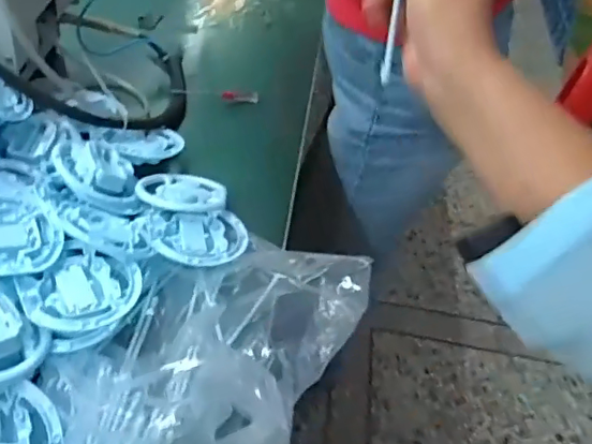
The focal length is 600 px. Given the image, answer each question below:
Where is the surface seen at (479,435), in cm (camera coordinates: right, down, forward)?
(41.1, 47.8, 144.1)

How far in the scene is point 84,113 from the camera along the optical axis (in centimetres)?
69.3

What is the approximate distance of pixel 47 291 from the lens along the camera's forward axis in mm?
502

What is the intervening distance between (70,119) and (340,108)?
382 mm

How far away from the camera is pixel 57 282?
512 millimetres

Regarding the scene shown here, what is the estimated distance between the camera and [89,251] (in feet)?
1.773

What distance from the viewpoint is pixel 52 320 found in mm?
469

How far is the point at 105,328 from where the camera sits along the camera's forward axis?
1.618 feet

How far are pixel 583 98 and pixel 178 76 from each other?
1.609 m

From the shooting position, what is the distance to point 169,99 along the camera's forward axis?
2.689ft

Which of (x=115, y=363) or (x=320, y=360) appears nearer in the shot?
(x=115, y=363)

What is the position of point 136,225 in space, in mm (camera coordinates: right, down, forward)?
(-163, 3, 601)

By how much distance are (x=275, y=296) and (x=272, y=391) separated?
0.548 feet

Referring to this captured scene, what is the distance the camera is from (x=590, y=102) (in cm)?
198.2

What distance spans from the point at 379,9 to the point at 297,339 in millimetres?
319

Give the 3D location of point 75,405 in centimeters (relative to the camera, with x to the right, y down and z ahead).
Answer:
(-17.2, 14.2, 46.6)

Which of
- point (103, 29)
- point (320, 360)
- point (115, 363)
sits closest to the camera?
point (115, 363)

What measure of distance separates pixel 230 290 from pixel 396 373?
0.987 meters

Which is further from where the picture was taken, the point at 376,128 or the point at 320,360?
the point at 376,128

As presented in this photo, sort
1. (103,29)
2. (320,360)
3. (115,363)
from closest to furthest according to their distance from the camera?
(115,363)
(320,360)
(103,29)

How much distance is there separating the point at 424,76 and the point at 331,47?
20.04 inches

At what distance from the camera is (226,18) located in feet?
3.422
